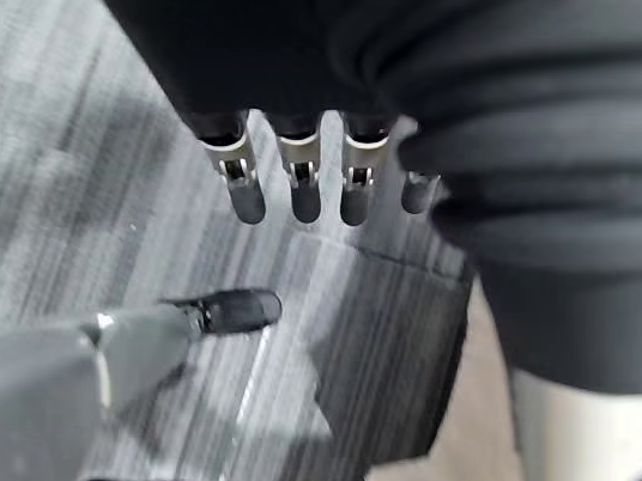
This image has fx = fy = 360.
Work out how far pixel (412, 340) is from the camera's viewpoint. 23.5 inches
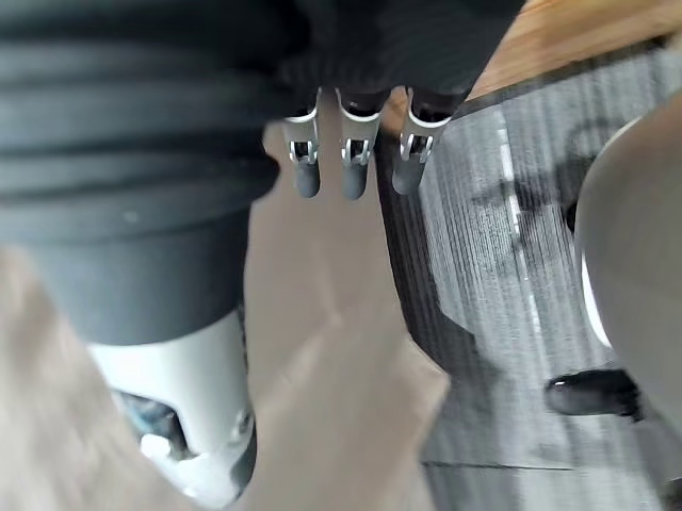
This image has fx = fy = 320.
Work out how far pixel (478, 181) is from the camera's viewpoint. 22.2 inches
